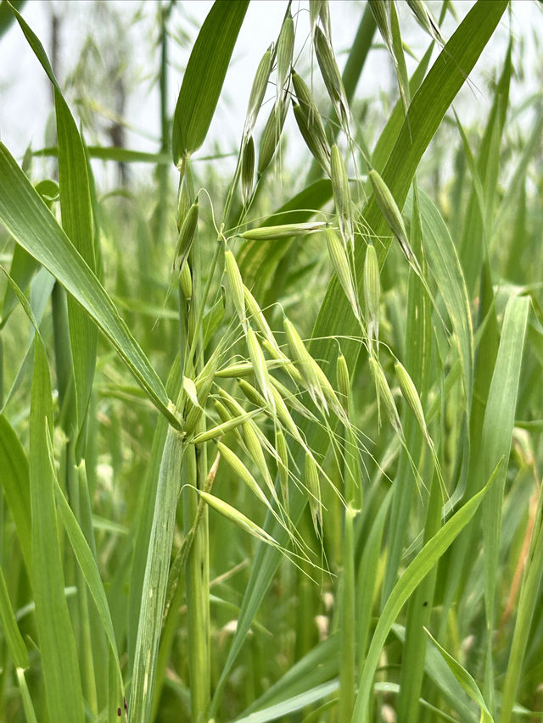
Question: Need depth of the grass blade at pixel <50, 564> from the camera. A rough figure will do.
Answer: 27 centimetres

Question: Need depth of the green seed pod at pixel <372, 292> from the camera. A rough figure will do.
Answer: 24 centimetres

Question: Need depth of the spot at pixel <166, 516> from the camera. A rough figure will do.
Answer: 24 centimetres

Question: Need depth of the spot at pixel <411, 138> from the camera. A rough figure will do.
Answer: 25 centimetres

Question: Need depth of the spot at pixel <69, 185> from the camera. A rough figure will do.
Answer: 27 centimetres

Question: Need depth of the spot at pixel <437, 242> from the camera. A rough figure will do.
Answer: 30 centimetres

